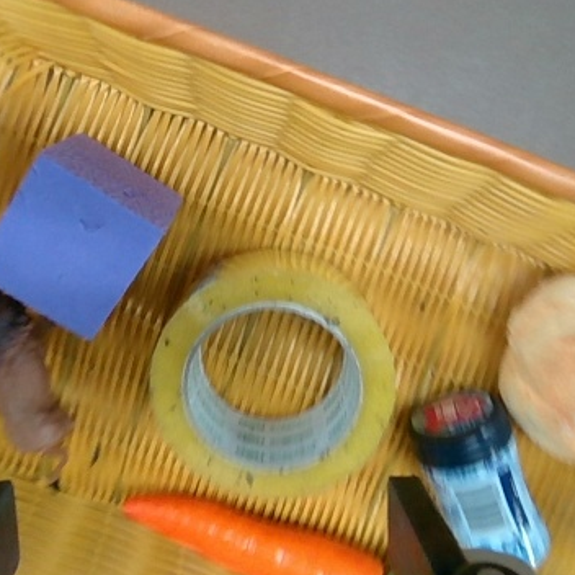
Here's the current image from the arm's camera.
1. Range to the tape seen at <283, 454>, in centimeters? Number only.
30.3
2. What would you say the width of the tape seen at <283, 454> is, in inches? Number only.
4.4
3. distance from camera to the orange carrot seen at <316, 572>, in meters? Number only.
0.326
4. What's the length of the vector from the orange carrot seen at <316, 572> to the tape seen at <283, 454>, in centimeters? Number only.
7.5
